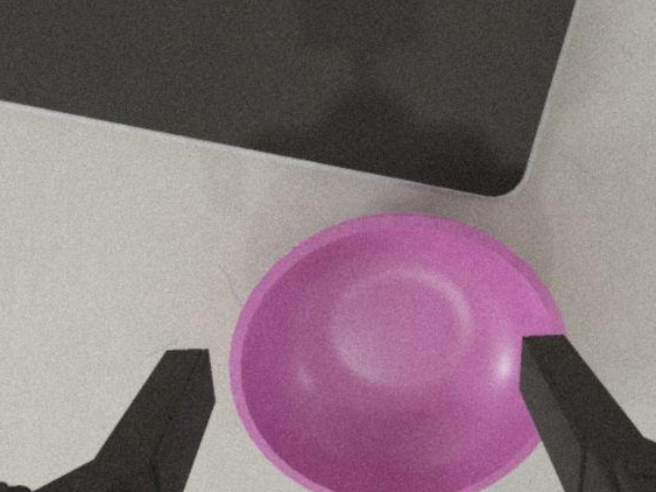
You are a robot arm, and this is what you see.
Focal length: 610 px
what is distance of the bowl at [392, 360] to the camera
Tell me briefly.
About 18.2 cm.
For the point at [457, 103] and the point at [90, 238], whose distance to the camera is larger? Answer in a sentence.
The point at [90, 238] is further.
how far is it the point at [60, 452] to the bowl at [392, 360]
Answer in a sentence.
I get 11.2 cm.
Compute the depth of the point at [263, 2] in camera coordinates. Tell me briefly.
Looks like 14.5 cm.
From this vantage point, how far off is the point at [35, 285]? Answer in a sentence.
I'd say 18.3 cm.
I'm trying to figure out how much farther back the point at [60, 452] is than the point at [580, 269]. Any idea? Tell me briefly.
Something like 3.1 cm.
